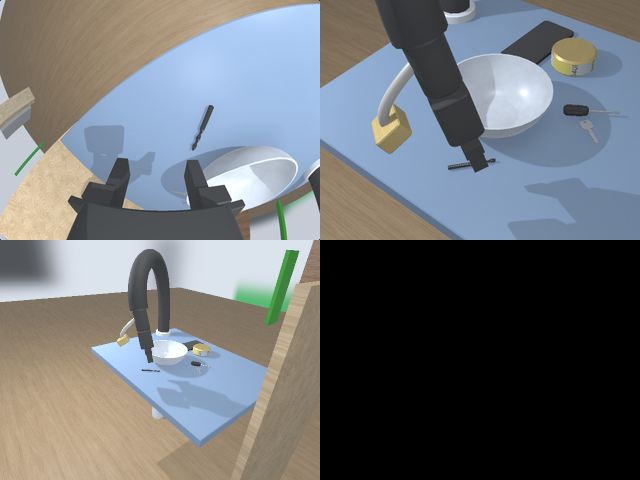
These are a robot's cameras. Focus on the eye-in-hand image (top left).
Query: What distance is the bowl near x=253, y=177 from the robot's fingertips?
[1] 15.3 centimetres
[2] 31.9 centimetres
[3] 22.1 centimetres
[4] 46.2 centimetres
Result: 3
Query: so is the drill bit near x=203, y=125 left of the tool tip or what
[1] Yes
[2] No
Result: 2
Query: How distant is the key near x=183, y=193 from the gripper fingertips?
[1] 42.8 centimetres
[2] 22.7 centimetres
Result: 2
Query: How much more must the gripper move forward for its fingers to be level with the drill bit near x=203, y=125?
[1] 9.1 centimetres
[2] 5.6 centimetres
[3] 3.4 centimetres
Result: 2
